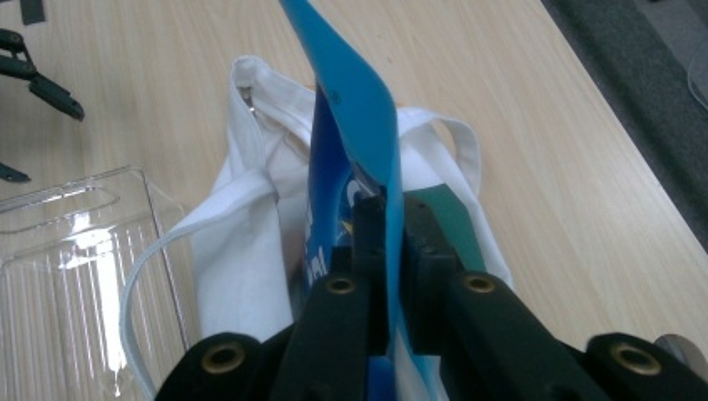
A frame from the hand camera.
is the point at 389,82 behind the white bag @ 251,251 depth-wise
Yes
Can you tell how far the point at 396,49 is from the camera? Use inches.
Roughly 15.5 in from the viewpoint.
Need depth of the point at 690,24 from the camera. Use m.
I'd say 1.225 m.
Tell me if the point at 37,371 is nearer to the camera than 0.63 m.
Yes
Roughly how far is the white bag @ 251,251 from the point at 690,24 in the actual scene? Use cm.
I'd say 169.1 cm.
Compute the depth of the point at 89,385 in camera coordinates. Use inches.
Looks like 10.7 in.
